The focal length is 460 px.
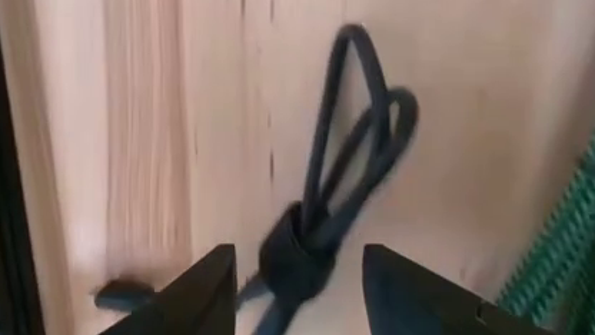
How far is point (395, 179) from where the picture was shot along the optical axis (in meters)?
0.12

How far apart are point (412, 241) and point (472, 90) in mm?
39

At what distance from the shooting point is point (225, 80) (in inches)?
4.82

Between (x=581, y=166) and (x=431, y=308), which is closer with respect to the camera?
(x=431, y=308)

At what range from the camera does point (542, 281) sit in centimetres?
11.1

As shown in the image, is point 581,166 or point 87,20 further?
point 87,20

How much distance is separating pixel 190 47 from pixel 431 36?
0.06 m

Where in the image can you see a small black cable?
[332, 205]

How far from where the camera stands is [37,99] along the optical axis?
141 millimetres

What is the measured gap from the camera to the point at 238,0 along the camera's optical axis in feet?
0.38

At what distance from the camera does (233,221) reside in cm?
13.3

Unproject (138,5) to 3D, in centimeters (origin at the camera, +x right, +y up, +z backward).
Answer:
(-4.3, 4.4, -12.4)

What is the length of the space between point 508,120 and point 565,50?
17 millimetres

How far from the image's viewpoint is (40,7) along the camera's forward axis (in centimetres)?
13.2

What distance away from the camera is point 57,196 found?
5.86 inches

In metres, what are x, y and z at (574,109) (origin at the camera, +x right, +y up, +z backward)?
(0.058, 0.012, -0.103)

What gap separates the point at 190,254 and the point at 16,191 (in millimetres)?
66
